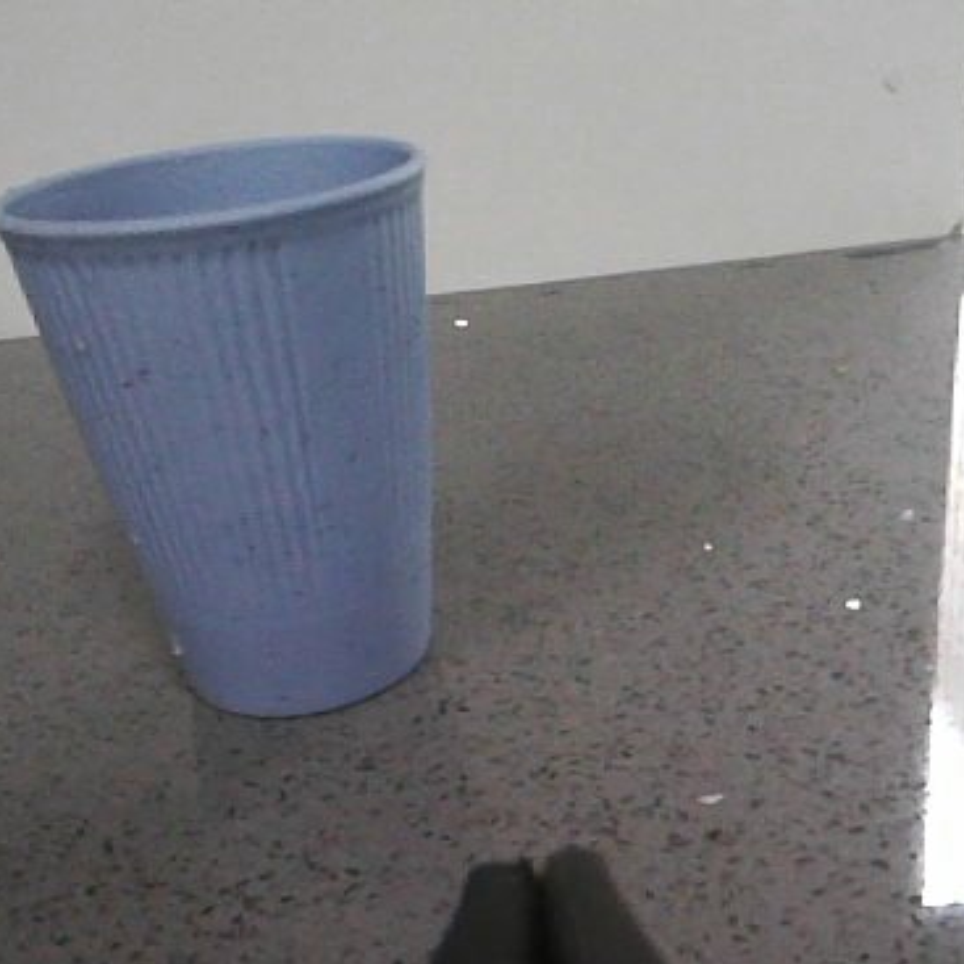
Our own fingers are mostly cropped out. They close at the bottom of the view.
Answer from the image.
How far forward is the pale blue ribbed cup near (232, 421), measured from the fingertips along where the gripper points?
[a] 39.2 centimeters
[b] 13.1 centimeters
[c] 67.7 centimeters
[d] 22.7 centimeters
b

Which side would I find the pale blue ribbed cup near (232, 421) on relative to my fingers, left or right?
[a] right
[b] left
b

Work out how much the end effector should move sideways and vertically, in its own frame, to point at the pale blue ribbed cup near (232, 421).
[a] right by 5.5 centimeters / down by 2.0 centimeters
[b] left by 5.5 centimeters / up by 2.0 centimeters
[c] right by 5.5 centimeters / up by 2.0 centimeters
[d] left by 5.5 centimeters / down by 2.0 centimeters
b

